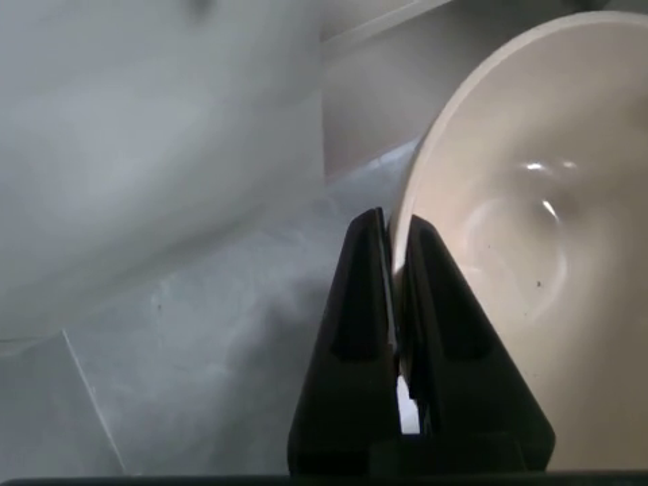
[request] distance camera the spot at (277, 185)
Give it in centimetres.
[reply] Approximately 48.2 centimetres.
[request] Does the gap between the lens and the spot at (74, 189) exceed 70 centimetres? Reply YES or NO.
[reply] NO.
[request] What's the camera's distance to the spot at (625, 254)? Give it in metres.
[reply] Approximately 0.158 metres.
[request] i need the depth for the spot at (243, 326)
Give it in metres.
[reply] Approximately 0.680 metres.
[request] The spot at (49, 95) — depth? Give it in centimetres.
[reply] Approximately 20.1 centimetres.
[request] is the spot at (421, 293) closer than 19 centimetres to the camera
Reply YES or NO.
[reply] YES.
